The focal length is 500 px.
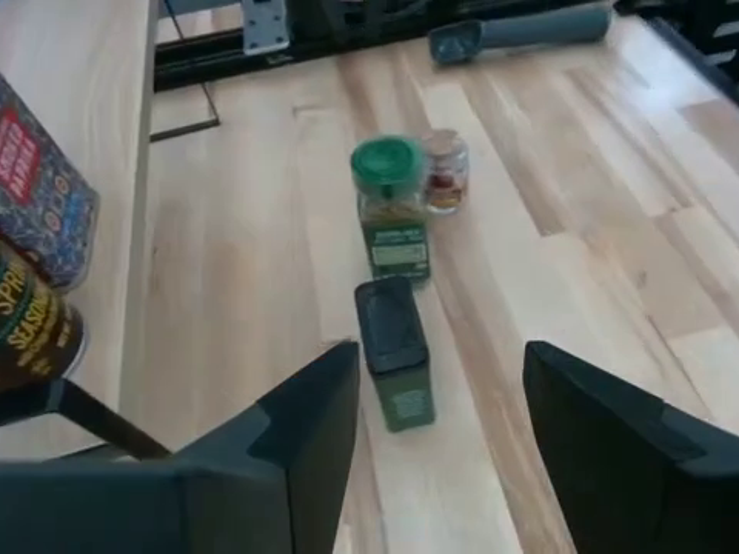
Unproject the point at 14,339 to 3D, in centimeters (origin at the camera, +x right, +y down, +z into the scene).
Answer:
(-11.9, 2.1, 17.4)

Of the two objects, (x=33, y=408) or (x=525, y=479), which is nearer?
(x=33, y=408)

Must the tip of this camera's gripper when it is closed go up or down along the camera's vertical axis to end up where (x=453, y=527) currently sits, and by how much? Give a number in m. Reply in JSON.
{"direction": "down", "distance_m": 0.119}

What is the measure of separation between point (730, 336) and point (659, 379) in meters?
0.061

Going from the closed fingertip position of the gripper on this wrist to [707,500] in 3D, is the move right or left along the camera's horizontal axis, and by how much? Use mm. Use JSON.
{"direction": "right", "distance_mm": 19}

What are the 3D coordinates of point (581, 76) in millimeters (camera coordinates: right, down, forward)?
(220, -209, 503)

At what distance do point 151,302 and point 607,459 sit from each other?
1.282 feet

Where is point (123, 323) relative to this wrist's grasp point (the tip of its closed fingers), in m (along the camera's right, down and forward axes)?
(-0.114, -0.001, 0.095)

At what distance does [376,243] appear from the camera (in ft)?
1.086

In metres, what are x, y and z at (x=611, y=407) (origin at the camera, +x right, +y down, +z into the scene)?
(0.036, 0.019, 0.071)

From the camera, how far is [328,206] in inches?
17.29

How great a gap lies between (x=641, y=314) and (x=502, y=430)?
0.130m

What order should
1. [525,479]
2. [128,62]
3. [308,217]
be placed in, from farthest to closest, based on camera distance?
1. [308,217]
2. [128,62]
3. [525,479]

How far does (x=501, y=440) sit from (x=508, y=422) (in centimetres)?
1.3

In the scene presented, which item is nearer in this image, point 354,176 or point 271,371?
point 354,176

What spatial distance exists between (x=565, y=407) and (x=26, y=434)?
181 millimetres

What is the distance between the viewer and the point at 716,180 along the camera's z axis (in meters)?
0.391

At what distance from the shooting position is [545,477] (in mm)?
278

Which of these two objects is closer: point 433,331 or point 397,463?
point 397,463

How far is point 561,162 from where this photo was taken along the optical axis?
43.1 cm

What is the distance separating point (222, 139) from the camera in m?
0.522

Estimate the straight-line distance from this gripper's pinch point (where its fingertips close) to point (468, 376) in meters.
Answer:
0.226

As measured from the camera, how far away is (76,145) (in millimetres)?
282

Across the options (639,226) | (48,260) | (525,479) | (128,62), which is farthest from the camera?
(639,226)

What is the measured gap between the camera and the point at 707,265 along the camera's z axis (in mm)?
345

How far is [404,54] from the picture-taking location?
1.882 ft

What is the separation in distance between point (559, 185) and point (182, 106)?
1.365 ft
